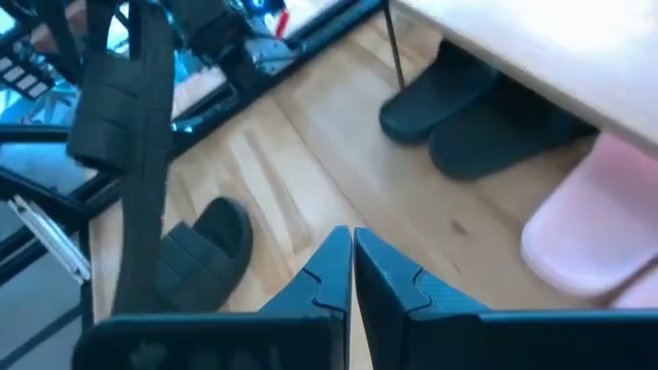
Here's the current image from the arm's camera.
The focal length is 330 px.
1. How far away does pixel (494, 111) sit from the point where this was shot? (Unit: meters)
0.365 meters
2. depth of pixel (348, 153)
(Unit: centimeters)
44.1 centimeters
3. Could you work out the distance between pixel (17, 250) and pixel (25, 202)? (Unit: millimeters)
172 millimeters
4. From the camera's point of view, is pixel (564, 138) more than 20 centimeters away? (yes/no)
yes
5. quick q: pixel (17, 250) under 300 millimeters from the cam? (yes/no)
no
